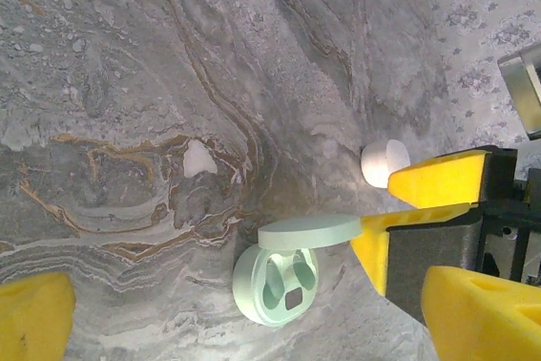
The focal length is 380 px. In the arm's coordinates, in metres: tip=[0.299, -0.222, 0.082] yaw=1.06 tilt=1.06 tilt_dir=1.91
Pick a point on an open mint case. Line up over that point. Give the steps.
Open mint case: at (279, 281)
Where the gripper would land: (104, 278)
Error right in the picture ≈ 0.084 m
Error up in the picture ≈ -0.005 m
Picture right, in the arm's axes = (cos(yaw), sin(yaw)) = (cos(1.06), sin(1.06)) = (0.489, 0.872)
Picture up, in the arm's axes = (-sin(yaw), cos(yaw)) = (-0.872, 0.489)
Move = error right × picture right + error up × picture up = 0.084 × (0.489, 0.872) + (-0.005) × (-0.872, 0.489) = (0.045, 0.071) m
Target = tip + move = (0.299, -0.222) + (0.045, 0.071) = (0.344, -0.151) m
Length of the move = √(0.045² + 0.071²) = 0.084 m
Lined up before the move (within 0.02 m)? 0.084 ≥ 0.02, so no
